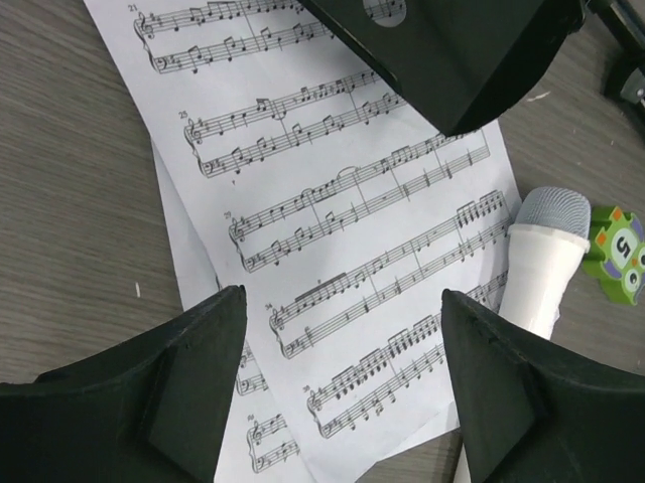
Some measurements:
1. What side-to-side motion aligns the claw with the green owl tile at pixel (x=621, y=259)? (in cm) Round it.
Right: 20 cm.
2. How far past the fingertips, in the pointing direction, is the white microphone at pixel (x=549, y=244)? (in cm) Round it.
8 cm.
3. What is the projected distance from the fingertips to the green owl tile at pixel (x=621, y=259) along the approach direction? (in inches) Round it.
5 in.
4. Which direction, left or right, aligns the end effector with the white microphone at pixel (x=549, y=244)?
Right.
